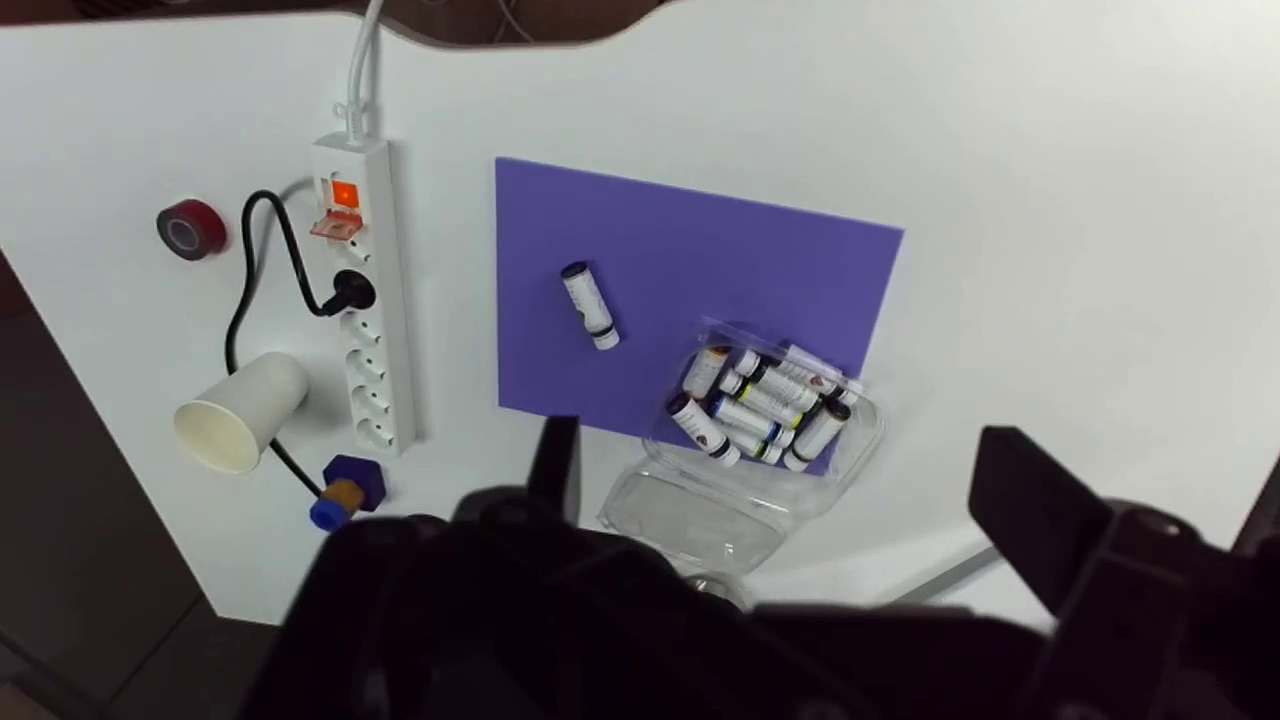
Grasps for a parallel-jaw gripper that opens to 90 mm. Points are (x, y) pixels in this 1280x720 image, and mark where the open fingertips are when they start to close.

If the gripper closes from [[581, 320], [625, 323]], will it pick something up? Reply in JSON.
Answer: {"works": true}

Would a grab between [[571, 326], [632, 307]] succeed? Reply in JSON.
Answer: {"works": true}

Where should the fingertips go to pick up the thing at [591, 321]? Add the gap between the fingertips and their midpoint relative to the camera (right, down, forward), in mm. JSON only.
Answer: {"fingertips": [[558, 295], [630, 313]], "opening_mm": 66, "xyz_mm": [-45, -52, 649]}

